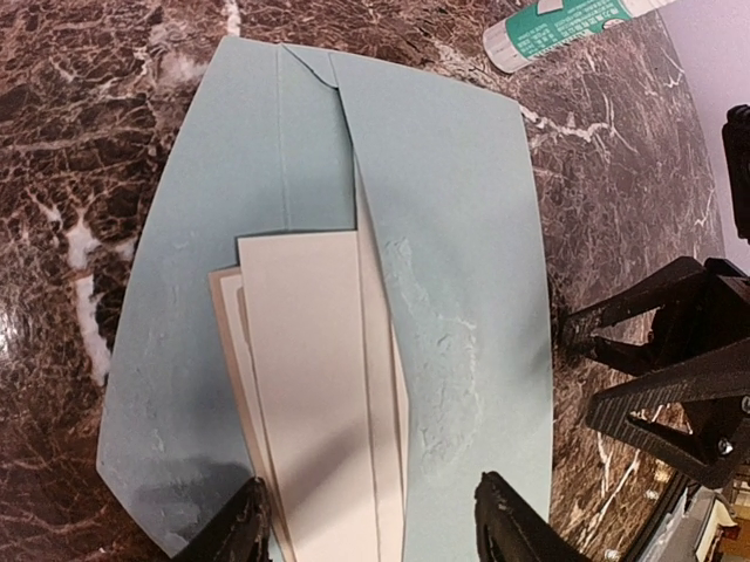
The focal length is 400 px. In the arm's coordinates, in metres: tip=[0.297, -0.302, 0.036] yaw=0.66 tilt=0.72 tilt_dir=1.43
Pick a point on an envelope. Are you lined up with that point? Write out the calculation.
Envelope: at (283, 120)
Going straight down, the gripper lands at: (342, 473)
Offset right in the image ≈ -0.018 m
Offset up in the image ≈ 0.100 m
Image right, in the arm's axes = (cos(yaw), sin(yaw)) = (cos(0.66), sin(0.66)) = (0.790, 0.613)
Image up, in the arm's axes = (-sin(yaw), cos(yaw)) = (-0.613, 0.790)
Move = offset right × image right + offset up × image up = -0.018 × (0.790, 0.613) + 0.100 × (-0.613, 0.790) = (-0.076, 0.068) m
Target = tip + move = (0.297, -0.302) + (-0.076, 0.068) = (0.221, -0.234) m
Length of the move = √((-0.076)² + 0.068²) = 0.102 m
Lined up (within 0.02 m)? 0.102 ≥ 0.02, so no
